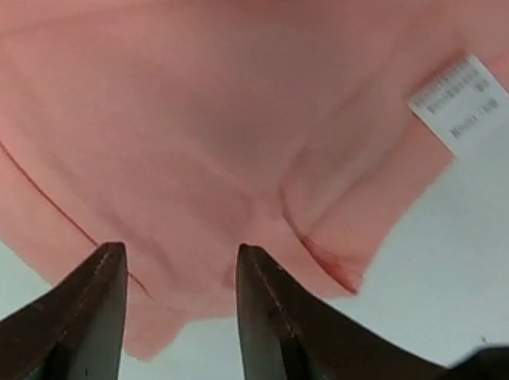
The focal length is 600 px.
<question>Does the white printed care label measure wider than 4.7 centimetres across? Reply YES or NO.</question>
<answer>NO.</answer>
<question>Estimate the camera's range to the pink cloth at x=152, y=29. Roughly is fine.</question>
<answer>19 centimetres.</answer>
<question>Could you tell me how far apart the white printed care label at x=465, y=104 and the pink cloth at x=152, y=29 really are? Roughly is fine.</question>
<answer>10 centimetres.</answer>
